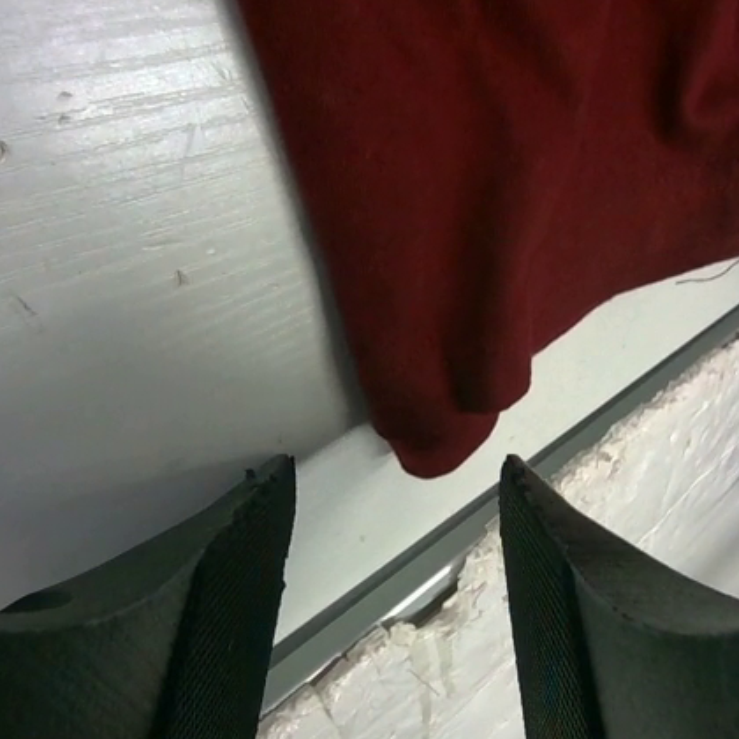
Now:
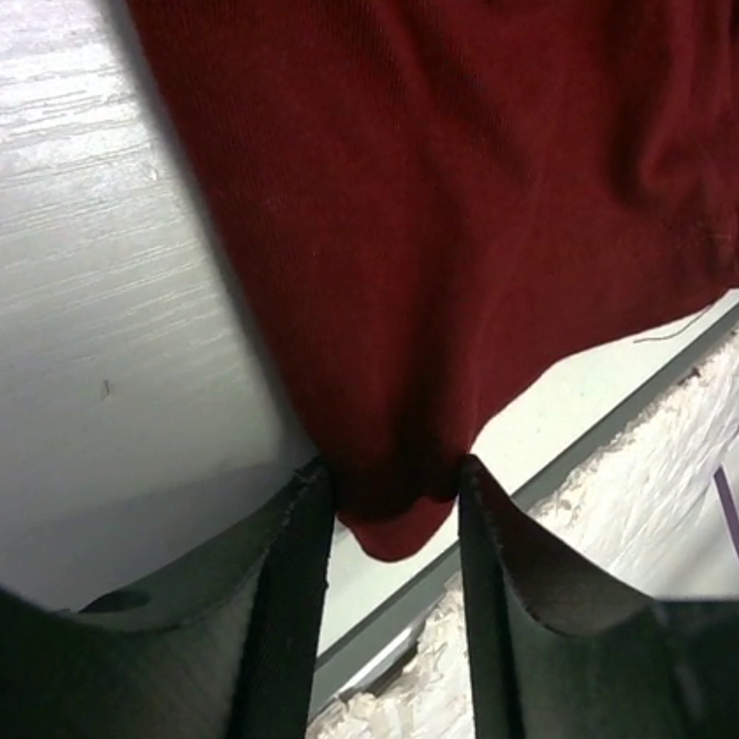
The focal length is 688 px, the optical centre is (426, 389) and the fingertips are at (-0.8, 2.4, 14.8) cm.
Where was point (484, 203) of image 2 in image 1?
[531, 121]
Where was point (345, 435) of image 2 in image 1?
[392, 349]
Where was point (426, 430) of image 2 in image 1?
[471, 351]
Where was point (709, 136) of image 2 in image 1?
out of view
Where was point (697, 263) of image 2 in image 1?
out of view
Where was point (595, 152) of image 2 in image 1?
[639, 87]
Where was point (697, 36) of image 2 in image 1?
out of view
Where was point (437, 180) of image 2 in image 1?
[485, 95]
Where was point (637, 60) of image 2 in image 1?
out of view
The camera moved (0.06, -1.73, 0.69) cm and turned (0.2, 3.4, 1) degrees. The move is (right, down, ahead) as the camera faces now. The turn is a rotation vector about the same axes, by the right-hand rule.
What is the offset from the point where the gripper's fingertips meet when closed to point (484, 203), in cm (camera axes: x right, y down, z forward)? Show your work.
Same point in image 1: (531, 121)
Lens distortion: small
Corrected for the turn = (531, 121) rotated by (-0.2, -3.4, -1) degrees = (485, 124)
Shift in y = 124 - 203 = -79 px
Pixels from centre = 124 - 389 = -265 px
Depth = (focal length * move down - pixels from centre * move ahead) / shift = (688 * (-1.73) - (-265) * 0.69) / (-79) = (-1190.24 - (-182.85)) / (-79) = -1007.39 / (-79) = 12.8 cm
Right of the camera = (x - centre x) * depth / focal length = (484 - 426) * 12.8 / 688 = 1.1 cm
Down from the camera = (y - centre y) * depth / focal length = (203 - 389) * 12.8 / 688 = -3.5 cm
Offset = (right, down, depth) - fingertips = (1.1, -3.5, 12.8) - (-0.8, 2.4, 14.8) = (1.9, -5.9, -2.0) cm
Would the fingertips close on that exact spot? no
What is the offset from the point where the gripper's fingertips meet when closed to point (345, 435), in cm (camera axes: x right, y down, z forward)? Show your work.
Same point in image 1: (392, 349)
Lens distortion: small
Corrected for the turn = (392, 349) rotated by (-0.2, -3.4, -1) degrees = (350, 352)
Shift in y = 352 - 435 = -83 px
Pixels from centre = 352 - 389 = -37 px
Depth = (focal length * move down - pixels from centre * move ahead) / shift = (688 * (-1.73) - (-37) * 0.69) / (-83) = (-1190.24 - (-25.53)) / (-83) = -1164.71 / (-83) = 14.0 cm
Right of the camera = (x - centre x) * depth / focal length = (345 - 426) * 14.0 / 688 = -1.6 cm
Down from the camera = (y - centre y) * depth / focal length = (435 - 389) * 14.0 / 688 = 0.9 cm
Offset = (right, down, depth) - fingertips = (-1.6, 0.9, 14.0) - (-0.8, 2.4, 14.8) = (-0.8, -1.5, -0.8) cm
Would the fingertips close on that exact spot? maybe
